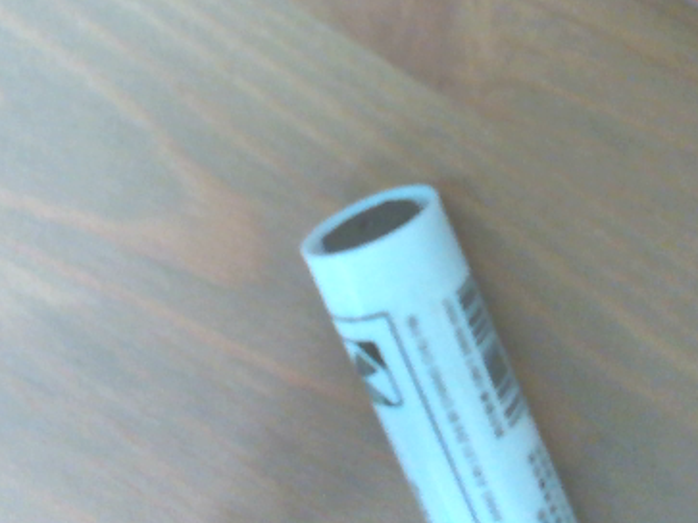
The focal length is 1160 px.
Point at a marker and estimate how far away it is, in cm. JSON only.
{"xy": [389, 264], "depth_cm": 12.6}
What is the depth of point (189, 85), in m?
0.140
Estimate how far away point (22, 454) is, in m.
0.155
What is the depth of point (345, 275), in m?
0.127
